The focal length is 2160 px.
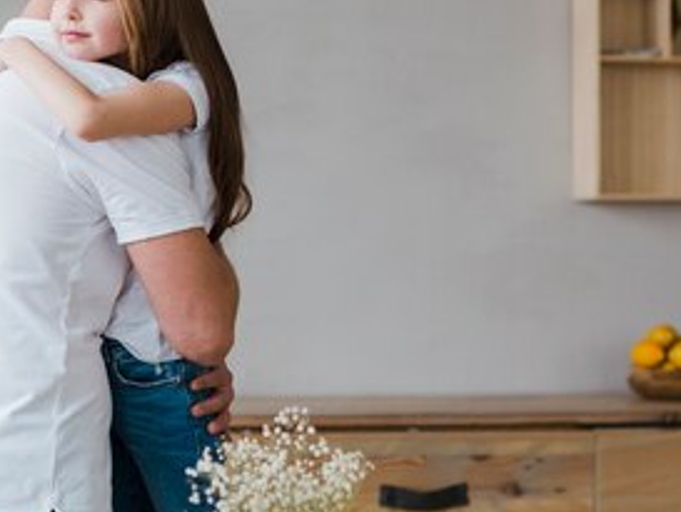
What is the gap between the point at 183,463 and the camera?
7.99 feet

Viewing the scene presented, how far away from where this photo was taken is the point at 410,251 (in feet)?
15.3

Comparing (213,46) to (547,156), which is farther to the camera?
(547,156)

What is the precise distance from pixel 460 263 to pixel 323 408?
1.95 feet

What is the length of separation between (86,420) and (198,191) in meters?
0.31

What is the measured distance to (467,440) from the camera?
4.18 meters

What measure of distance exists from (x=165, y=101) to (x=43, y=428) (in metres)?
0.38

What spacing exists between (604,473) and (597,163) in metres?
0.75

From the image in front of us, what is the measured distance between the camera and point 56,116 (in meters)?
2.26

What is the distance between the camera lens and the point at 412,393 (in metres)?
4.66

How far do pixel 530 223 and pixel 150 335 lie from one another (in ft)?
7.99

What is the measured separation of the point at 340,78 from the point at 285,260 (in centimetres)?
41

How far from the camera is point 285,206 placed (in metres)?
4.58

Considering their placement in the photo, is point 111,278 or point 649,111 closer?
point 111,278

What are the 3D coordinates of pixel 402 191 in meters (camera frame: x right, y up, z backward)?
(0.13, 0.14, -4.66)

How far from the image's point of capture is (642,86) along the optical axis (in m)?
4.83

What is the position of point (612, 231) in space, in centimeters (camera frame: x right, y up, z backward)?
(60, 5, -482)

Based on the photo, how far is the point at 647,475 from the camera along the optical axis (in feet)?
14.1

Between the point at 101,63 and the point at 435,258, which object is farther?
the point at 435,258

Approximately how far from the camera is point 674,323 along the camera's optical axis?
4863mm

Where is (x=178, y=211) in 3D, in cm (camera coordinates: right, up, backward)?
(-17, 5, -232)
